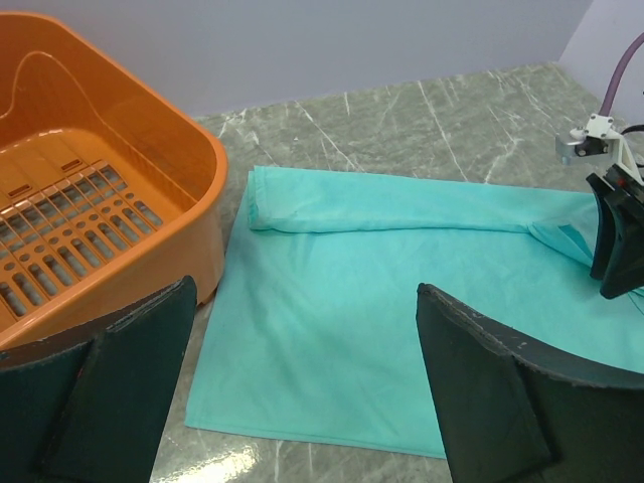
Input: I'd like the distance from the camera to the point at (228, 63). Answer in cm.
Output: 57.0 centimeters
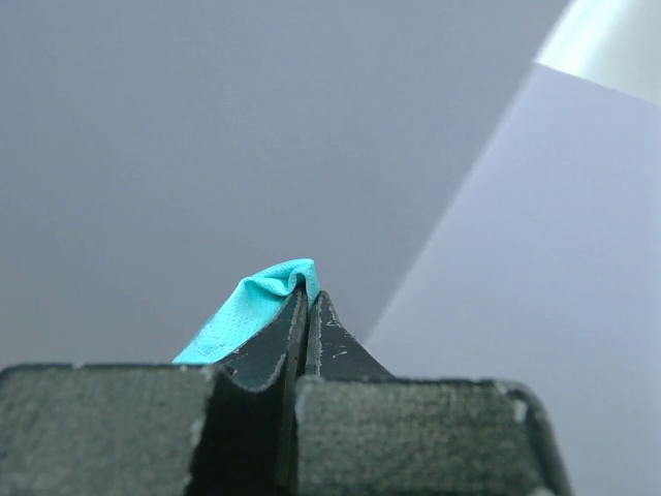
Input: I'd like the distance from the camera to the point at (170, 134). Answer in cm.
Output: 50.6 centimeters
